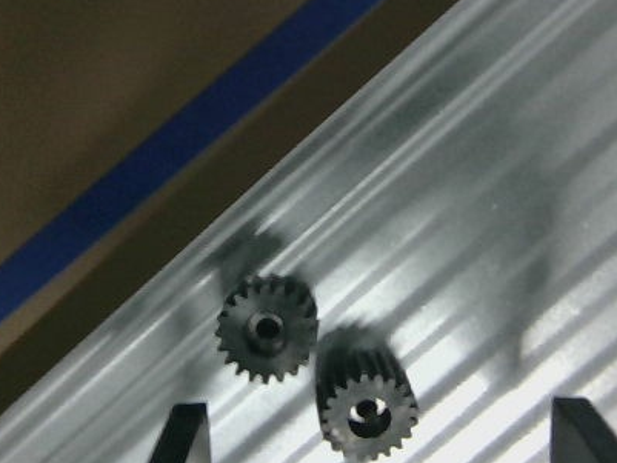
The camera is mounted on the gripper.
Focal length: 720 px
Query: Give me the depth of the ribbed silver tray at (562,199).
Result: 15.9 centimeters.
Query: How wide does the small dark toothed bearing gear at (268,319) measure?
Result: 2.1 centimeters.
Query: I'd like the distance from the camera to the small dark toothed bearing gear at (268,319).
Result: 15.2 centimeters.
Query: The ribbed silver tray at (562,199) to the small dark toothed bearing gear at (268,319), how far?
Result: 7.0 centimeters.
